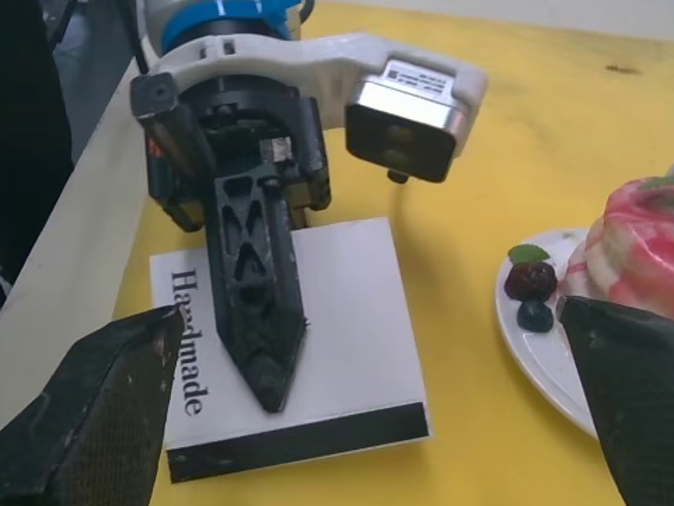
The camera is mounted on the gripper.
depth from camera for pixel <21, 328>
Pixel <21, 328> lies at roughly 0.221 metres from the camera.
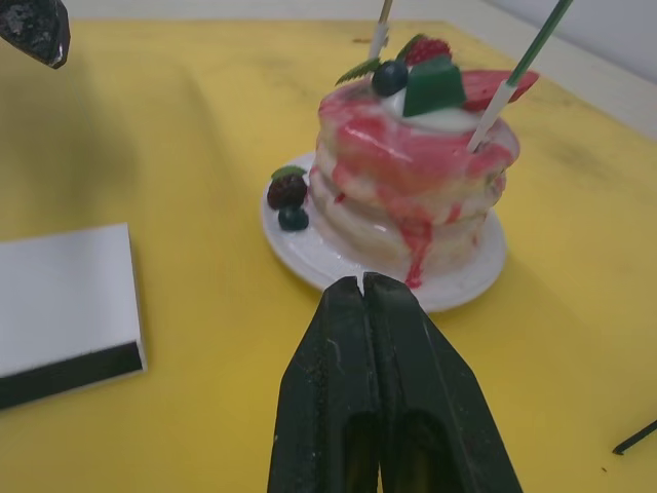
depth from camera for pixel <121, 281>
Pixel <121, 281> lies at roughly 0.159 metres from the camera.
